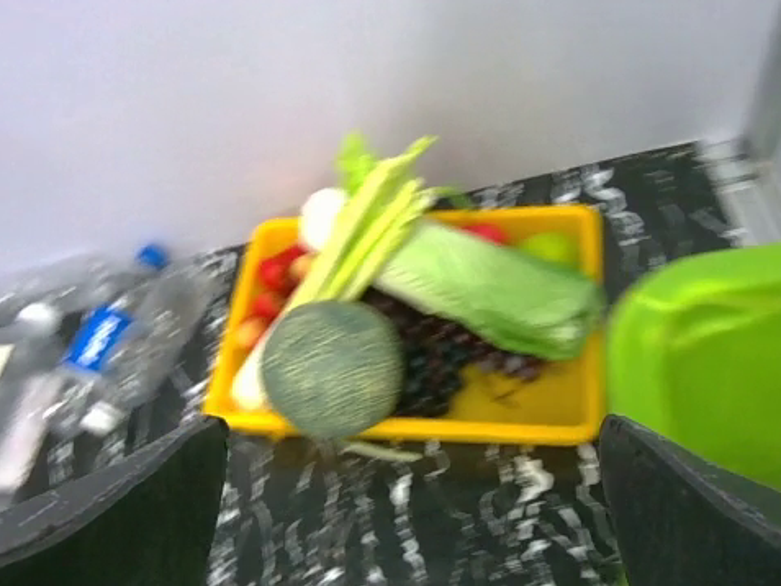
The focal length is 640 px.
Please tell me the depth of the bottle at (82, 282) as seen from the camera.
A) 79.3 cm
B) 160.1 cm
A
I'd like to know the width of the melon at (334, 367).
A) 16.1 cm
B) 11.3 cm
B
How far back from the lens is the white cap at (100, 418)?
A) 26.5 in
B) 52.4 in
A
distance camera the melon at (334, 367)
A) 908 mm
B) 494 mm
B
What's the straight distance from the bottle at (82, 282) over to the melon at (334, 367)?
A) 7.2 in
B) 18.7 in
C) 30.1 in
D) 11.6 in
B
